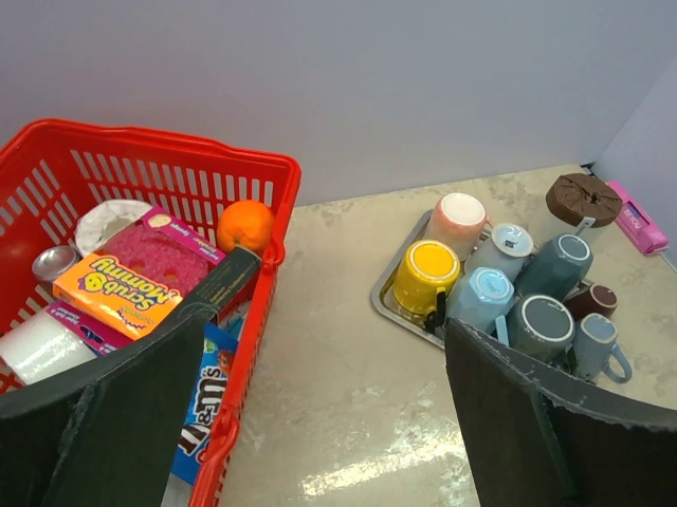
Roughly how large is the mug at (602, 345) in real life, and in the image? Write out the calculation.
Physical size ~ 7.7 cm
Opposite edges: (602, 316), (602, 371)
Size in the image = 371 - 316 = 55 px
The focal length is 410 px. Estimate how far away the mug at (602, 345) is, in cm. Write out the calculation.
Distance from the camera = focal length * physical size / size in the image = 410 * 7.7 / 55 = 57.4 cm
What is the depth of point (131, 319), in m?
0.390
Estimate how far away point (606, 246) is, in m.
0.768
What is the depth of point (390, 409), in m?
0.552
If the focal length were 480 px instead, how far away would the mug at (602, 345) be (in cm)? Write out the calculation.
Distance from the camera = focal length * physical size / size in the image = 480 * 7.7 / 55 = 67.2 cm
